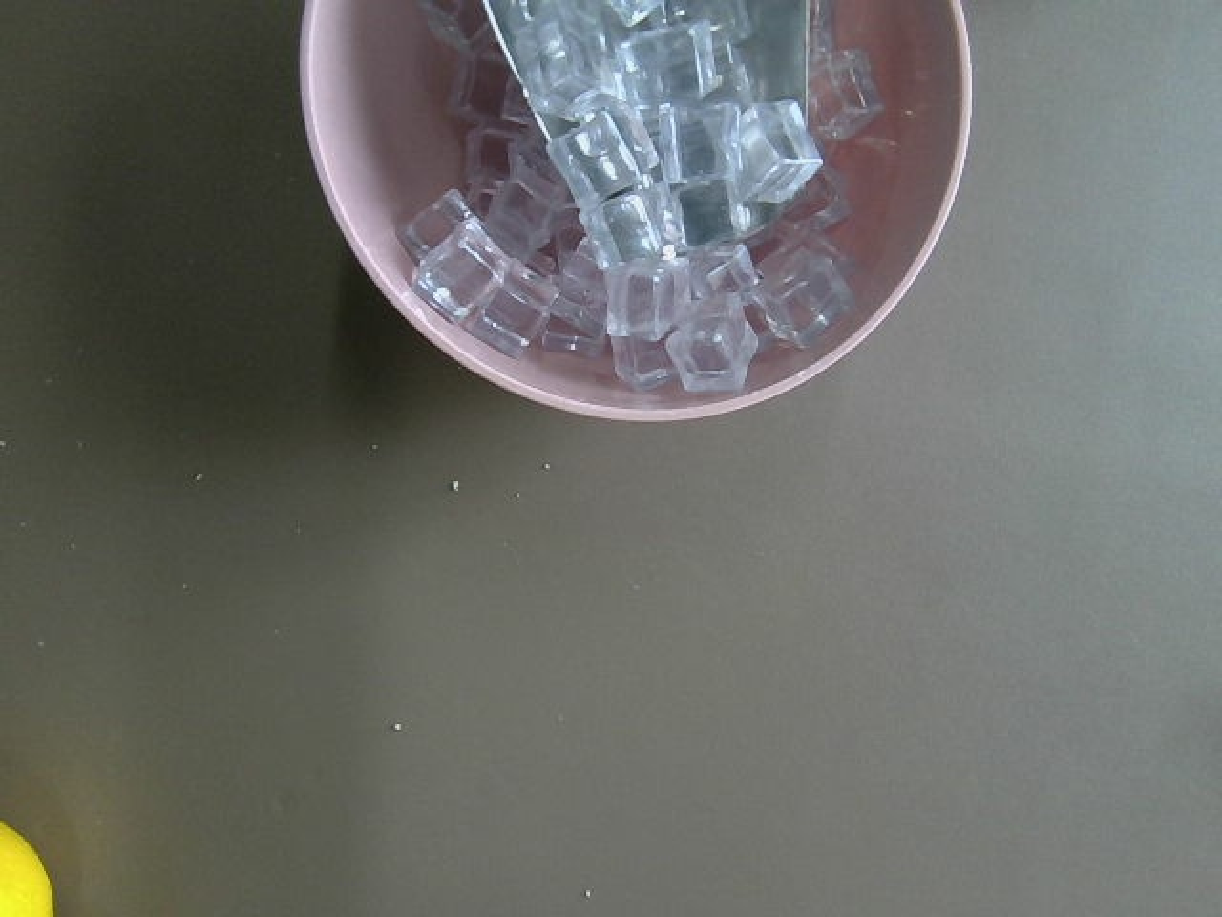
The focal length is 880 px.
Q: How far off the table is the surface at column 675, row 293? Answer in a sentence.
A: It's 7.7 cm up.
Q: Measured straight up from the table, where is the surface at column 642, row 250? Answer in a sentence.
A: Its height is 7.9 cm.
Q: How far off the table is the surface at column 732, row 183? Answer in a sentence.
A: It's 8.6 cm up.
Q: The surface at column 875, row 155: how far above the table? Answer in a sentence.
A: It's 5.4 cm up.
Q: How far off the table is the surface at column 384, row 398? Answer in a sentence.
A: Its height is 0.0 cm.
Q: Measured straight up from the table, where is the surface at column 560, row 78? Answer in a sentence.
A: Its height is 9.1 cm.
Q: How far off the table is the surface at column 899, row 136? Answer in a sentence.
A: It's 6.5 cm up.
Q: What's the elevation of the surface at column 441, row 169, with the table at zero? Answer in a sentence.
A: It's 2.4 cm up.
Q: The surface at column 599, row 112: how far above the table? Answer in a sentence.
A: It's 8.9 cm up.
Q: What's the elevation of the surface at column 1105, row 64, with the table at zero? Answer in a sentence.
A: Its height is 0.0 cm.
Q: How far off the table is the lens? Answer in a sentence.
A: It's 35.8 cm up.
